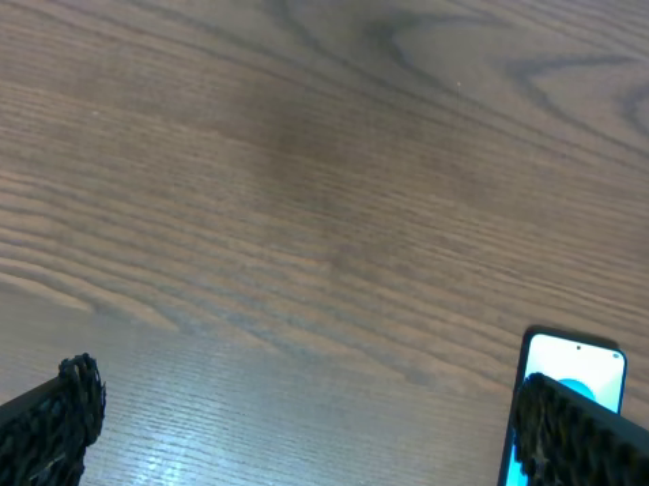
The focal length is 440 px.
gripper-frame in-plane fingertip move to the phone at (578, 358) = 0.20 metres right; 0.14 metres down.
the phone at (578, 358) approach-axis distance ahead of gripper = 0.18 metres.
